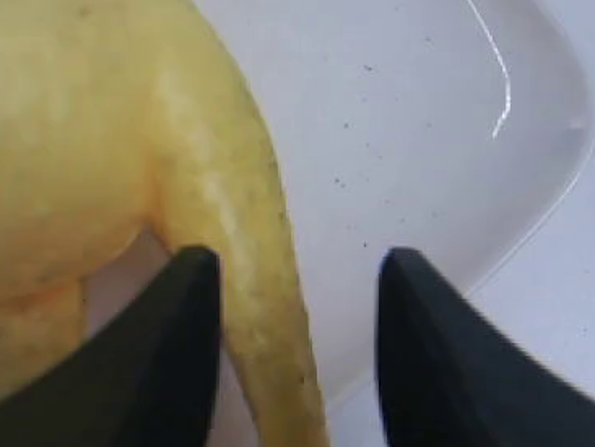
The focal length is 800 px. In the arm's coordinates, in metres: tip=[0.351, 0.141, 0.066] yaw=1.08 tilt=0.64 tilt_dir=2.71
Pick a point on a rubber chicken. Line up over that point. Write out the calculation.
Rubber chicken: pixel (7, 95)
Where the gripper would land: (299, 349)
Offset right in the image ≈ -0.042 m
Offset up in the image ≈ 0.034 m
Image right, in the arm's axes = (cos(yaw), sin(yaw)) = (cos(1.08), sin(1.08)) = (0.471, 0.882)
Image up, in the arm's axes = (-sin(yaw), cos(yaw)) = (-0.882, 0.471)
Move = offset right · image right + offset up · image up = -0.042 · (0.471, 0.882) + 0.034 · (-0.882, 0.471) = (-0.050, -0.021) m
Goal = tip + move = (0.351, 0.141) + (-0.050, -0.021) = (0.301, 0.120) m
Distance to move = √((-0.050)² + (-0.021)²) = 0.054 m
Lined up before the move (within 0.02 m)? 0.054 ≥ 0.02, so no
